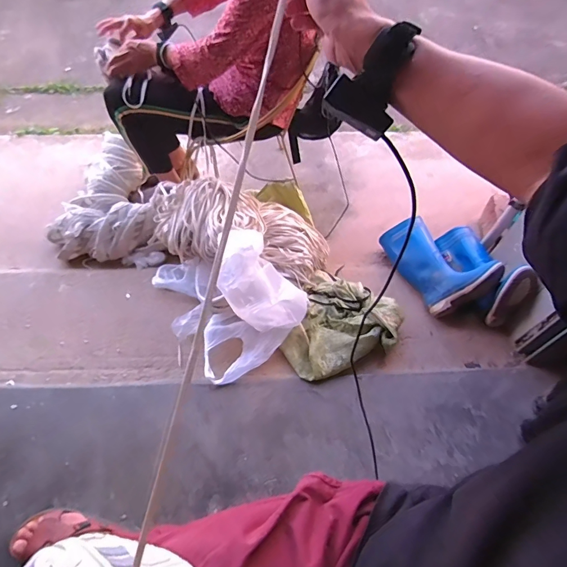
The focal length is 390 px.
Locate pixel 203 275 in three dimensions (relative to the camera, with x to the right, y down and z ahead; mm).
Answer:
(-226, -23, 1095)

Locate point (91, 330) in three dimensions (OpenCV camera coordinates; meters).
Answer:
(-0.538, 0.132, 1.090)

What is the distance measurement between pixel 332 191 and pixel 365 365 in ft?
2.395

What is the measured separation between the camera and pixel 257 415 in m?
0.962

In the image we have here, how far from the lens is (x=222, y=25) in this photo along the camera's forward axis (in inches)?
35.79

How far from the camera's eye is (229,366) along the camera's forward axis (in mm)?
1011

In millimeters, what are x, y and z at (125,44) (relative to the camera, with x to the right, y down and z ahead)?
(-418, -631, 1024)

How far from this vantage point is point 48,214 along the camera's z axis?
4.485 feet

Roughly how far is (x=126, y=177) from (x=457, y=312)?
1173 mm

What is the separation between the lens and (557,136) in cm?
29.9

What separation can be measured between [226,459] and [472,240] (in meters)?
0.926

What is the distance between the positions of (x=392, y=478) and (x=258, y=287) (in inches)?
21.23

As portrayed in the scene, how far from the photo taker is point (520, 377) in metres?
0.977

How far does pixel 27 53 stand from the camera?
6.509 feet

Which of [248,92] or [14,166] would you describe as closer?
[248,92]

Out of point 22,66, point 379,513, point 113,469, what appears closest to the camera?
point 379,513

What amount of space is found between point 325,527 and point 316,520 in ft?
0.052

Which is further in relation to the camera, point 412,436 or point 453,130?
point 412,436

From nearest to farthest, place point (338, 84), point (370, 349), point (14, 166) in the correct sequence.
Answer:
point (338, 84) → point (370, 349) → point (14, 166)

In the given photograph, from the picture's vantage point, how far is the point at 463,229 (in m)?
1.194

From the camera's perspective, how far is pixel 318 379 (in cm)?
99.2

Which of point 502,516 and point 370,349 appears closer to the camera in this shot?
point 502,516

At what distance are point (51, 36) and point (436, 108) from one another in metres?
2.478
